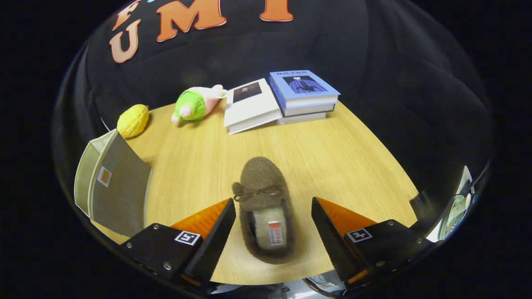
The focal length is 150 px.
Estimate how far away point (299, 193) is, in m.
0.273
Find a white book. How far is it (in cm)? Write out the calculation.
Pixel: (251, 105)
Endpoints: (224, 114), (275, 97)
Apparent span = √((275 − 224)² + (114 − 97)²) = 54 px
Real span ≈ 16.3 cm
Depth = focal length × real span / apparent span = 150 × 16.3 / 54 = 45.3 cm
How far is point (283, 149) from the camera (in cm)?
36.7
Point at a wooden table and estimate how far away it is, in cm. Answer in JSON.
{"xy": [342, 160], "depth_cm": 32.1}
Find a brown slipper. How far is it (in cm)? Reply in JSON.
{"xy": [265, 209], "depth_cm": 19.2}
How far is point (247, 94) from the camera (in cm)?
49.9
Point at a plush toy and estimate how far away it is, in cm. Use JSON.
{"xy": [197, 103], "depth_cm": 41.5}
